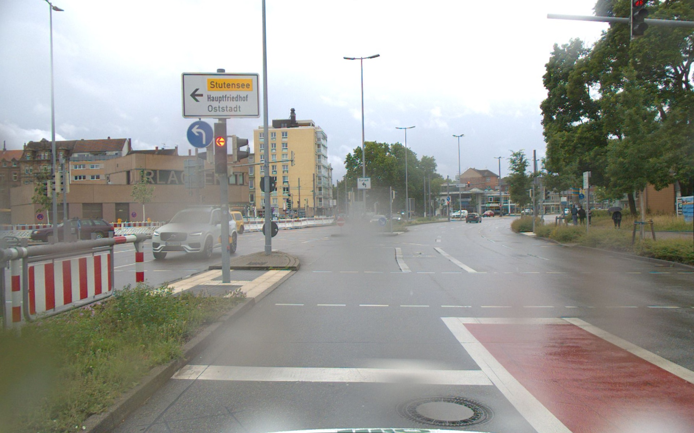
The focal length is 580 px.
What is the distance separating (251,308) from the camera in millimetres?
9464

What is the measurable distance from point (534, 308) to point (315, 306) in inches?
144

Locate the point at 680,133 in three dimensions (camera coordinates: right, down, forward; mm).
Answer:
(22785, -5258, 40583)

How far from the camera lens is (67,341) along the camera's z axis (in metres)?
5.78

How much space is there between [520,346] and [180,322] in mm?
3852

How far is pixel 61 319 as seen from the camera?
675 cm

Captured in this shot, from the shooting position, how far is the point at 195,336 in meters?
6.82

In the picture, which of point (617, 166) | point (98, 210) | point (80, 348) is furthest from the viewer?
point (98, 210)

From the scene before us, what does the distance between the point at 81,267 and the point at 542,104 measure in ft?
170

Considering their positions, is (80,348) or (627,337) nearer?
(80,348)

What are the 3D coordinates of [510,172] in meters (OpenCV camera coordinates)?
(14.38, -3.50, 53.19)

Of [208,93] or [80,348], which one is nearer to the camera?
[80,348]

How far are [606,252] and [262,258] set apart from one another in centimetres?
1369

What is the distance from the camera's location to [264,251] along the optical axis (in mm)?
22438

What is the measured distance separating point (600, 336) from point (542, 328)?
0.75 m

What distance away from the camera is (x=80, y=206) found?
178 ft

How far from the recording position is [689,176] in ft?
133

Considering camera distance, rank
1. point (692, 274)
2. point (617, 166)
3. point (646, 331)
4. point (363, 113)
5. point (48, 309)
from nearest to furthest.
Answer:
point (48, 309), point (646, 331), point (692, 274), point (617, 166), point (363, 113)

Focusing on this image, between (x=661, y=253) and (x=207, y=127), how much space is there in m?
15.0

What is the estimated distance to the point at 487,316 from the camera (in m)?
8.82

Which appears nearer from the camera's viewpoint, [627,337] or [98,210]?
[627,337]

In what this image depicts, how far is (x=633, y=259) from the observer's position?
64.8ft

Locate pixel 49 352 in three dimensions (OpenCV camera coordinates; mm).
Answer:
(-2877, 1262, 5542)
